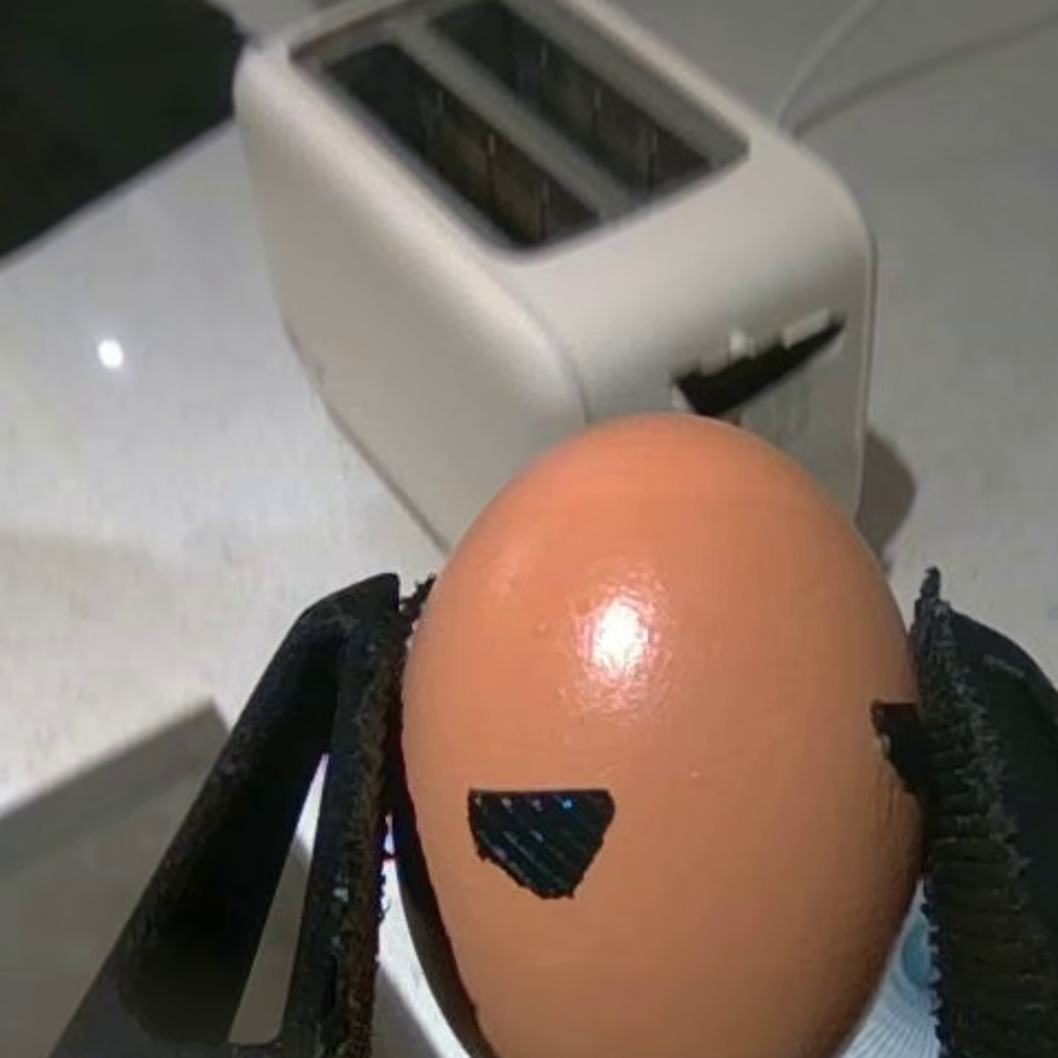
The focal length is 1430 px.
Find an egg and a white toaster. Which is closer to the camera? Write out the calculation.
Egg: at (655, 821), depth ≈ 9.1 cm
White toaster: at (567, 247), depth ≈ 41.3 cm
Compare the depths: 9.1 < 41.3
Closer to the camera: egg
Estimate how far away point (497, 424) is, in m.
0.427
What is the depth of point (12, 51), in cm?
78.6
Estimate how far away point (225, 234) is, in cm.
68.2
